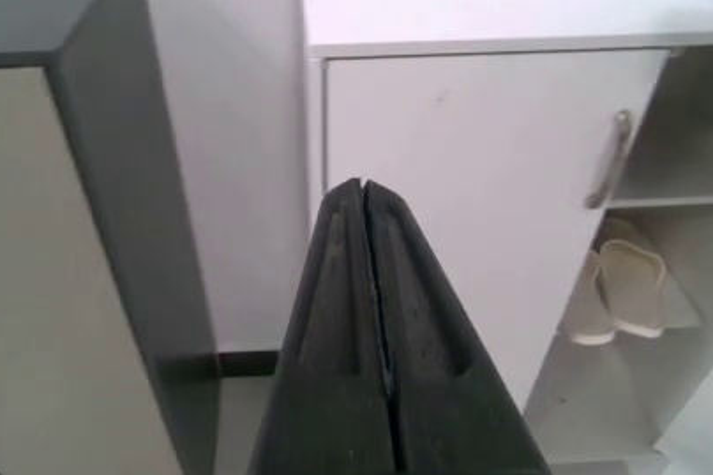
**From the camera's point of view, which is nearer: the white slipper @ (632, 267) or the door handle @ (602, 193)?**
the door handle

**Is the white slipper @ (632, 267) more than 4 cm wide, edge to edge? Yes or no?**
yes

